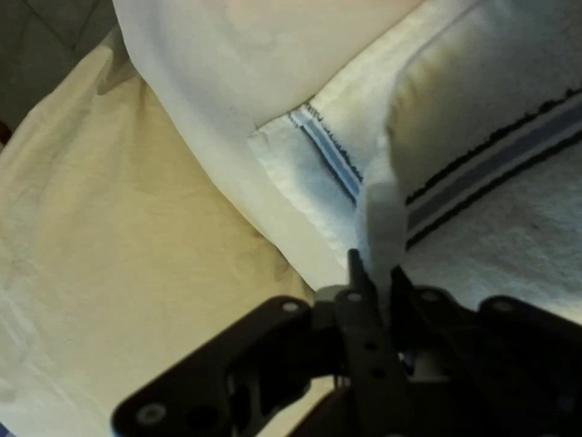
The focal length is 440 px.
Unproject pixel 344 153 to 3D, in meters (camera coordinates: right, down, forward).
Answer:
(0.023, -0.028, 0.194)

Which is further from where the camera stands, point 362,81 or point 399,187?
point 362,81

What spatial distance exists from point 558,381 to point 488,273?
8.7 cm

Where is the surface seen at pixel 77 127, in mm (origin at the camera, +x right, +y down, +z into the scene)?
(-158, -67, 331)

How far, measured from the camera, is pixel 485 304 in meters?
0.123

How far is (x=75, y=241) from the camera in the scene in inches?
13.48

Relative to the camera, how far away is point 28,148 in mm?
344

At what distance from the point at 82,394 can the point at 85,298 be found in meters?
0.103

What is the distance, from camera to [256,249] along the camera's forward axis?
33.4cm

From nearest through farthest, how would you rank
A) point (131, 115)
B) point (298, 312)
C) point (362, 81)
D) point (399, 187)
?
point (298, 312), point (399, 187), point (362, 81), point (131, 115)

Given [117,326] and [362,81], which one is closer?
[362,81]

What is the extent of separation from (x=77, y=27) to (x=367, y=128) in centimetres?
138.4

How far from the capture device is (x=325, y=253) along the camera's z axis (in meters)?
0.256

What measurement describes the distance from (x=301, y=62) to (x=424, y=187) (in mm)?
73

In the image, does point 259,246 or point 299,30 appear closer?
point 299,30

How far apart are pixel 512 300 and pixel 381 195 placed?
0.167 ft

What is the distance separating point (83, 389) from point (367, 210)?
0.350 meters

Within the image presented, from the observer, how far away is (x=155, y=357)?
1.163 ft

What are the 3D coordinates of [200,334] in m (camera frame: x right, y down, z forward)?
(-0.070, 0.090, 0.342)

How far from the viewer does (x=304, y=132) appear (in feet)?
0.666

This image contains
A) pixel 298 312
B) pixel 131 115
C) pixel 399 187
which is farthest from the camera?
pixel 131 115

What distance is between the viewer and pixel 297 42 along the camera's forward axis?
18.3cm

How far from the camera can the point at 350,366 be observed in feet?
0.297
